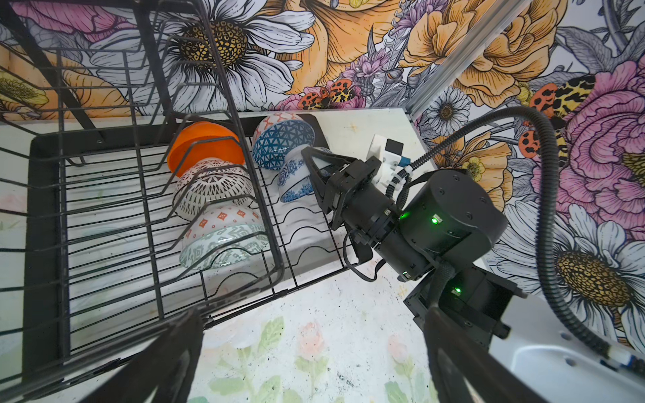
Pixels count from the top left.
Looking down the gripper's axis, how far ahead of the tips is the dish rack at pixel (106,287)?
Around 0.161 metres.
Which way, and how far, should the hand shift sideways to be centered on the orange bowl at pixel (225,150)?
Left by 0.126 metres.
how much do we shift the wrist sideways to center the fingers on the dish rack
Left by 0.276 metres.
Figure out the distance from the fingertips to the blue geometric bowl at pixel (287,135).
Around 0.316 metres.
remaining TCP advance to the orange bowl at pixel (225,150)?
Around 0.263 metres.
